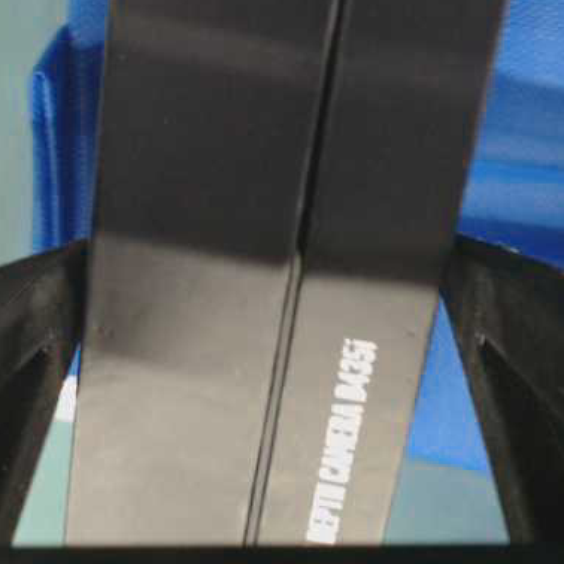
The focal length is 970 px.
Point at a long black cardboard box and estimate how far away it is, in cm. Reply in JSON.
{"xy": [272, 224], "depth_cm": 13.4}
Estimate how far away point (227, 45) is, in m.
0.13
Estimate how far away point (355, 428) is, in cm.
14.6
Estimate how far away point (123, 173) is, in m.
0.13
